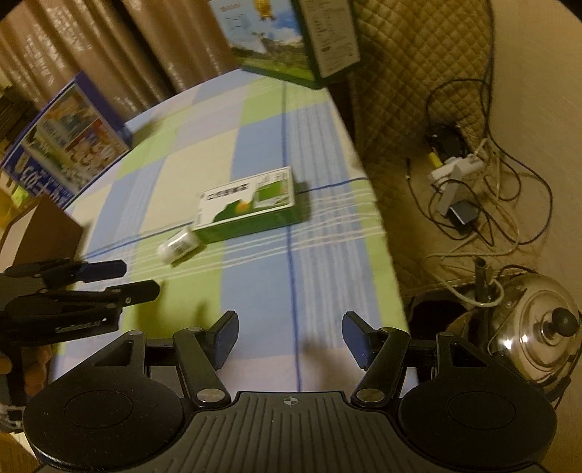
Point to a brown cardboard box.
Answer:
(39, 233)

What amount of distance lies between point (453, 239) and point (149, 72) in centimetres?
165.9

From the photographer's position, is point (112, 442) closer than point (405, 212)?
Yes

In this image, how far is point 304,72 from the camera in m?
0.383

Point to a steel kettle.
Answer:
(538, 328)

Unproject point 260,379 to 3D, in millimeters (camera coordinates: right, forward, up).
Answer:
(-25, 213, -110)

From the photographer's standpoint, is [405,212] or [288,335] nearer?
[288,335]

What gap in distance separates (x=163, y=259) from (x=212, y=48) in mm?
1404

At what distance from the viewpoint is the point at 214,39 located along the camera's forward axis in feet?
3.570

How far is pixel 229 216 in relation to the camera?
0.906 feet

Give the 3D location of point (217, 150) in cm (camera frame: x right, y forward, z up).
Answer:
(-11.1, 39.2, 15.5)

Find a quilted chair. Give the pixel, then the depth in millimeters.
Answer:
(407, 65), 483 millimeters

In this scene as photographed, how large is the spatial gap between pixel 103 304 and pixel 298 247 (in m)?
0.184

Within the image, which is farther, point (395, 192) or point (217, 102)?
point (395, 192)

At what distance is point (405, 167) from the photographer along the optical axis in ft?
2.181

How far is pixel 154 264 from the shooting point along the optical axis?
1.044ft

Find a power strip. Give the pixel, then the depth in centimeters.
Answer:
[467, 166], 44.4 centimeters

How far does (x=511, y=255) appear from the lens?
0.454 metres

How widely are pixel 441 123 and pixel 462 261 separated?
0.384m

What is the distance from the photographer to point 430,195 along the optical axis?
0.605 meters

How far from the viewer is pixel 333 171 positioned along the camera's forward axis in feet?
0.994

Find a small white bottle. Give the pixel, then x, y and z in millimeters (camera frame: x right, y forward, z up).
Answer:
(179, 247), at (-125, 292, 3)

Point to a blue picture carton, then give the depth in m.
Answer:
[69,142], 0.398 m
